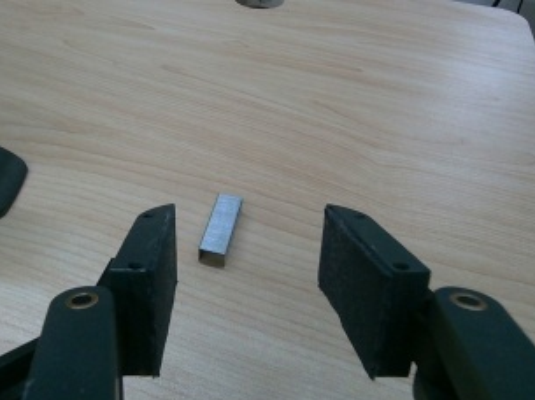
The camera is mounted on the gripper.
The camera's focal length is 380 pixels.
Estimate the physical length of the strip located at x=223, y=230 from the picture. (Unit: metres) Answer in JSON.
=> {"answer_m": 0.037}
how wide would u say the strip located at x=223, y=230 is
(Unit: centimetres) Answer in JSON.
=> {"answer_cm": 1.3}
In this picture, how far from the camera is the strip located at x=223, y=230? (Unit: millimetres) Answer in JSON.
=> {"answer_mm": 177}
